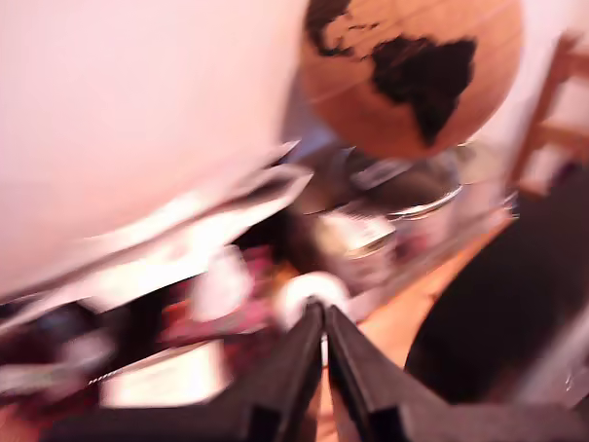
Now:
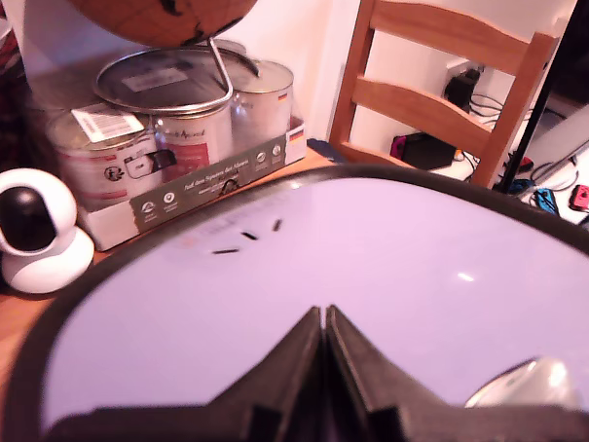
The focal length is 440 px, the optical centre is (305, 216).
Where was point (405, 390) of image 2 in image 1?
on the gripper
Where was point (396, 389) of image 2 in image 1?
on the gripper
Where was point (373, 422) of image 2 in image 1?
on the gripper
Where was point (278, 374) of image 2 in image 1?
on the gripper
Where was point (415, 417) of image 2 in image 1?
on the gripper
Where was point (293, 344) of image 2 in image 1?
on the gripper
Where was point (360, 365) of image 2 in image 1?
on the gripper
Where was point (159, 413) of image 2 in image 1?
on the gripper
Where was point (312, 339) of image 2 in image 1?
on the gripper
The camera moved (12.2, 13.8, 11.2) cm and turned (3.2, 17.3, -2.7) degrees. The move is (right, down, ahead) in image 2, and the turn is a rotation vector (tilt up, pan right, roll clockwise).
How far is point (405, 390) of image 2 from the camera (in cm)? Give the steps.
Match in image 1: it moves with the camera, so can't triangulate
Estimated depth ≈ 8.3 cm
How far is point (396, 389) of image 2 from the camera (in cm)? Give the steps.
Match in image 1: it moves with the camera, so can't triangulate
Estimated depth ≈ 8.3 cm
